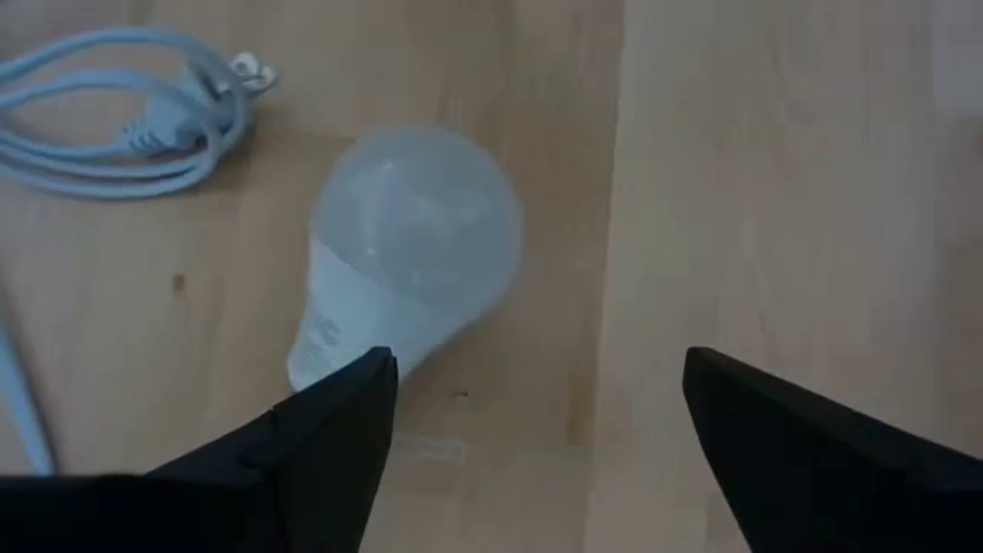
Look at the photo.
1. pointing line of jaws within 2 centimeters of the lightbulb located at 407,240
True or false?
false
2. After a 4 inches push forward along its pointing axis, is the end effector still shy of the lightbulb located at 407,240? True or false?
false
